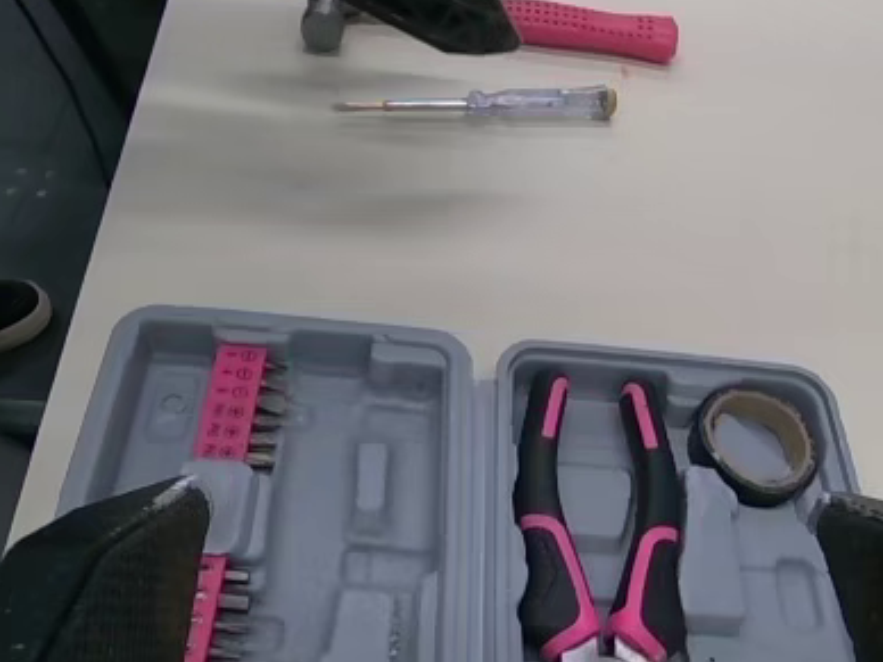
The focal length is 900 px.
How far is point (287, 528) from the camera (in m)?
0.272
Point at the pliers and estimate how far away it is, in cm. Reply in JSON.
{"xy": [608, 660], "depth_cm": 25.0}
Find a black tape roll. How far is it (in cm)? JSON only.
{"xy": [749, 403], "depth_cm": 30.8}
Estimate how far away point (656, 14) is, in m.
0.463
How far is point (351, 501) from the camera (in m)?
0.279
